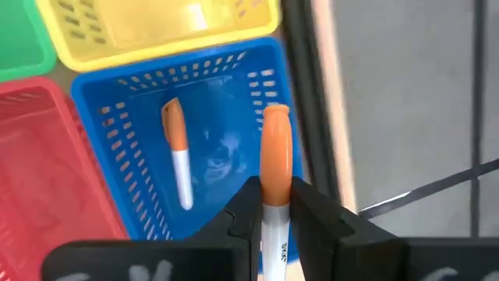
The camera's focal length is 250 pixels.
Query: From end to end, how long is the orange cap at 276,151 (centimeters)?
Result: Approximately 3.7 cm.
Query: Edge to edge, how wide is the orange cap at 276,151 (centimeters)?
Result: Approximately 1.1 cm.
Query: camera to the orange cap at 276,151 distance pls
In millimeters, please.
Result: Approximately 90 mm.
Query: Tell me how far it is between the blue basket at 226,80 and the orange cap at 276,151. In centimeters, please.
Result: Approximately 11.9 cm.
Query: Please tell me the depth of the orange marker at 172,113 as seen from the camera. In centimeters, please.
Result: Approximately 18.1 cm.
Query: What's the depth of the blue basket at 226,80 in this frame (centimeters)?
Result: Approximately 19.5 cm.
